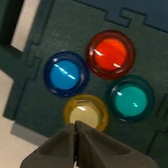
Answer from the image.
Prompt: How far is the blue button at (x=65, y=73) from where the picture was taken? (Unit: millimeters) Roughly is fine.
Response: around 154 millimeters

Prompt: Before I do anything, I need to know how wide the blue button at (x=65, y=73) is. (Unit: millimeters) Roughly is fine.
Response: around 32 millimeters

Prompt: Estimate the orange-red button at (x=109, y=54)'s real width, not how big it looks in the image. (Unit: millimeters) Roughly is fine.
Response: around 33 millimeters

Prompt: Along the viewing direction, how far away is the yellow button at (x=85, y=112)? (Unit: millimeters) Roughly is fine.
Response: around 156 millimeters

